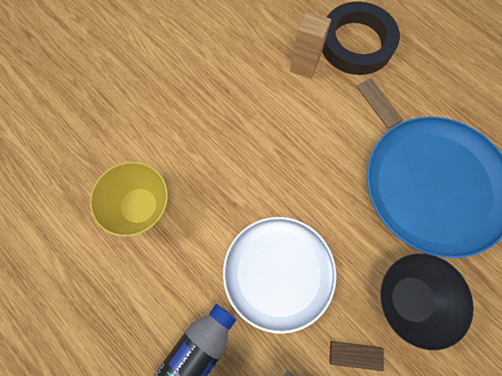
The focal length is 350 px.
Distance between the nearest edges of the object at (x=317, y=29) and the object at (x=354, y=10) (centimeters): 1.4 centimetres
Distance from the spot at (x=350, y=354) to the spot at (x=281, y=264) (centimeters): 12.7 centimetres
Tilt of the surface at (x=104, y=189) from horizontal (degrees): 62 deg
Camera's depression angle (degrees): 73 deg
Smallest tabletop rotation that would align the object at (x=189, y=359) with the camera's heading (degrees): 35 deg
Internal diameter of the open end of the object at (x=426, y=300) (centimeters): 10.2 centimetres
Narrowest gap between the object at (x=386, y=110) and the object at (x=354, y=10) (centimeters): 0.9 centimetres
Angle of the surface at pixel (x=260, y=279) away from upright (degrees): 90 deg
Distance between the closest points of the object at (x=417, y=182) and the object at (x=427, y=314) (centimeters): 1.4 centimetres
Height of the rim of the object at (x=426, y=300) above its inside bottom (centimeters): 3.3 centimetres
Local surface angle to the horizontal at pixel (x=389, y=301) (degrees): 47 deg
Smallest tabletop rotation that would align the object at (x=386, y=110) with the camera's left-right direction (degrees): 60 deg
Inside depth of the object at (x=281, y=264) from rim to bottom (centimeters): 0.7 centimetres
